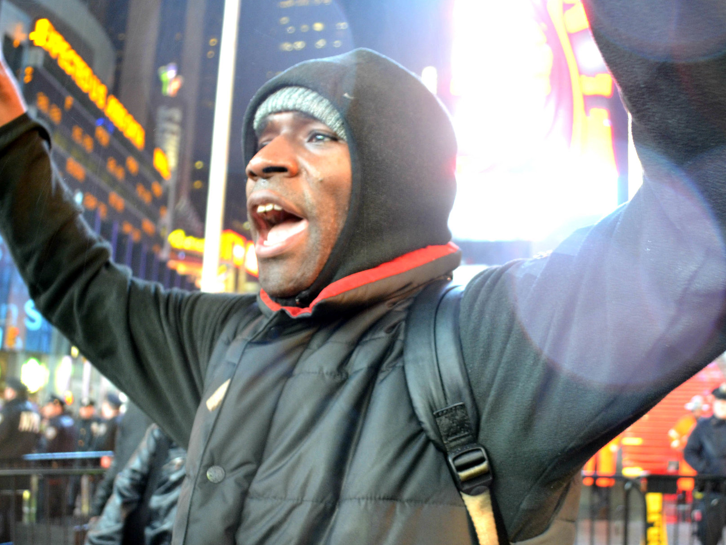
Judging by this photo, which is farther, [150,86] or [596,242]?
[150,86]

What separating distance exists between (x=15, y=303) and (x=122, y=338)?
5492cm

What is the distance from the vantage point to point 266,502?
4.07 ft

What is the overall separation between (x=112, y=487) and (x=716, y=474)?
6.41 m

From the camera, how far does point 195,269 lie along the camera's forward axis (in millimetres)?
40003

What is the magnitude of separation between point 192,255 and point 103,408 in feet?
54.7

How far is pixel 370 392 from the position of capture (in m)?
1.29

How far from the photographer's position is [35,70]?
8.25 metres

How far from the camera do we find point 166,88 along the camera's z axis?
25.5 feet

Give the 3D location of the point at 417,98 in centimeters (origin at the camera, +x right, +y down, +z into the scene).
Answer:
(12, -39, 162)

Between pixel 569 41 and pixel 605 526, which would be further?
pixel 569 41

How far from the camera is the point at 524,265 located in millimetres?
1213

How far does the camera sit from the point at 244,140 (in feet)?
5.96

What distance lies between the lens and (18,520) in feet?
31.6

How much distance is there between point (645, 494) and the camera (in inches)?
282

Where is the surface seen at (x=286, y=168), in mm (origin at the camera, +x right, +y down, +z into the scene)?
(-152, -209, 1484)

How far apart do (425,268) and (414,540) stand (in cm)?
55

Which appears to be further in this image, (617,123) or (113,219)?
(113,219)

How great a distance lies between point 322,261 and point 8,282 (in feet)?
182

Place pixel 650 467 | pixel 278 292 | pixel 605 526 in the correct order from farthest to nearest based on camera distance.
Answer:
1. pixel 650 467
2. pixel 605 526
3. pixel 278 292

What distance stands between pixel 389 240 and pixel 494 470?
0.54 metres

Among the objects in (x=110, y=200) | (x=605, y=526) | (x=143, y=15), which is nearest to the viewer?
(x=143, y=15)

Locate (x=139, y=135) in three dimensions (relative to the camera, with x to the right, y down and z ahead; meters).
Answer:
(-2.62, -1.61, 8.81)
